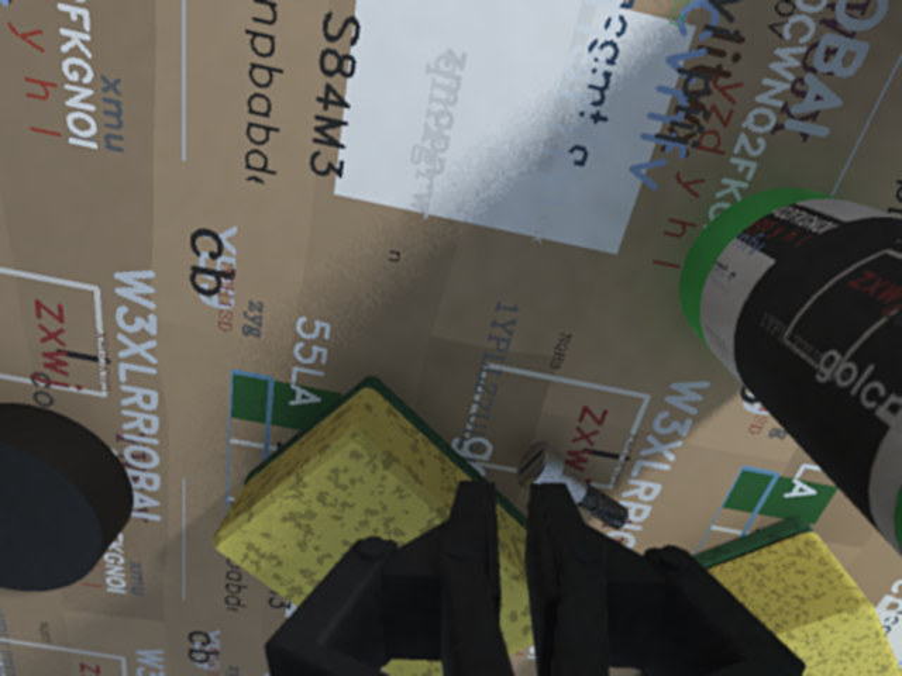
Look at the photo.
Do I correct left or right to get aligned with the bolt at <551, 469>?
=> Right.
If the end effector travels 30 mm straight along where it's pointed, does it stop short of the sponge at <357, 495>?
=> No.
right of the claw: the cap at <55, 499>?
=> No.
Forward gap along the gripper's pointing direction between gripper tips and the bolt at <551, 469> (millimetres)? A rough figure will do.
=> 35 mm.
